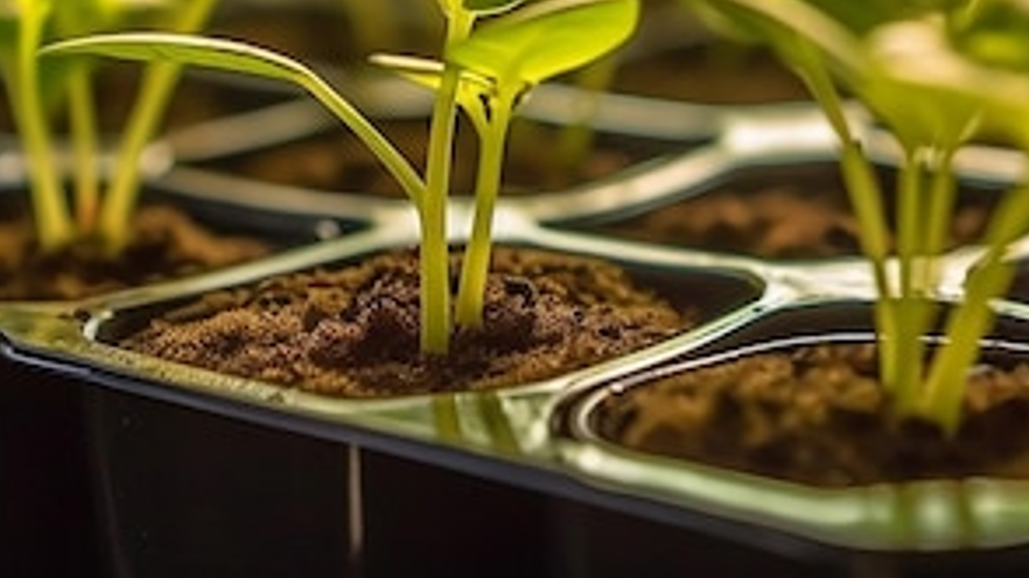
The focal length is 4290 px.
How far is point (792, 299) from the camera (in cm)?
35.8
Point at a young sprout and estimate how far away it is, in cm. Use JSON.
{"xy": [974, 85], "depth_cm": 28.9}
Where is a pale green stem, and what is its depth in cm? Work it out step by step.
Pixel: (439, 197)
Edge pixels: (432, 355), (453, 5)
Span in the image = sqrt((453 - 432)**2 + (355 - 5)**2) = 351 px
Actual span ~ 2.8 cm
Depth = focal length * actual span / span in the image = 4290 * 2.8 / 351 = 34.2 cm
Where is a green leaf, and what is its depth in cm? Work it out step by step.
Pixel: (246, 64)
Edge pixels: (54, 43), (418, 173)
Span in the image = sqrt((418 - 54)**2 + (173 - 43)**2) = 387 px
Actual span ~ 3.0 cm
Depth = focal length * actual span / span in the image = 4290 * 3.0 / 387 = 33.3 cm
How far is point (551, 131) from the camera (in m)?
0.447
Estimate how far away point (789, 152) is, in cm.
43.3
